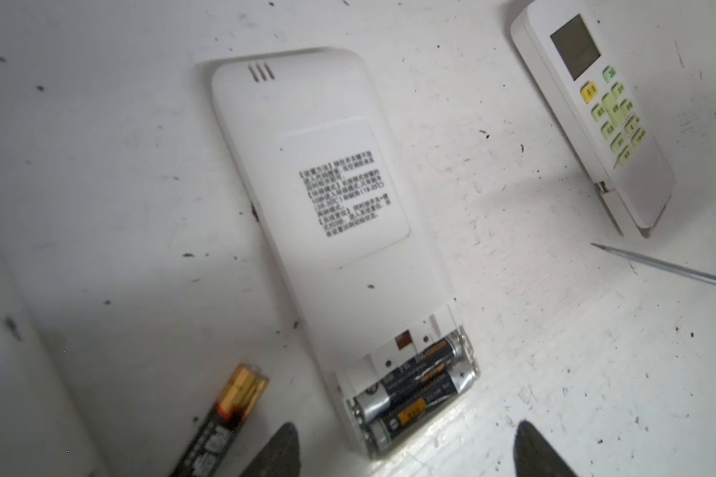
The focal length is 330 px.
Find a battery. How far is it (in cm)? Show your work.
Position in the image: (454, 380)
Opposite edges: (373, 440), (472, 365)
Span in pixels = √((472 − 373)² + (440 − 365)²) = 124 px
Actual span ≈ 4.4 cm
Distance from the camera = focal length × actual span / span in pixels = 330 × 4.4 / 124 = 11.7 cm
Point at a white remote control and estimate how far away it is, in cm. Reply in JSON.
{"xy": [569, 56], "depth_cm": 17.4}
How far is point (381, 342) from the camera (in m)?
0.109
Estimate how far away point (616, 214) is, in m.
0.190
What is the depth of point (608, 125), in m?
0.178
